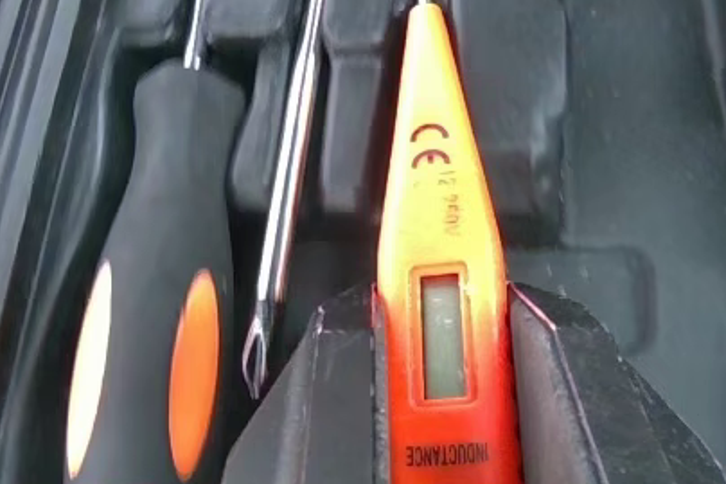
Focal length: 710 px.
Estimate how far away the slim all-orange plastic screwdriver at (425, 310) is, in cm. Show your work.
True size ~ 1.6 cm
Endpoints: (378, 312), (505, 308)
Apparent size = sqrt((505 - 378)**2 + (312 - 308)**2) = 127 px
Depth = focal length * true size / apparent size = 710 * 1.6 / 127 = 8.9 cm
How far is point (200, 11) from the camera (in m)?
0.129
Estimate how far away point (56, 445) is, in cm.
11.2
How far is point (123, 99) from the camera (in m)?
0.127
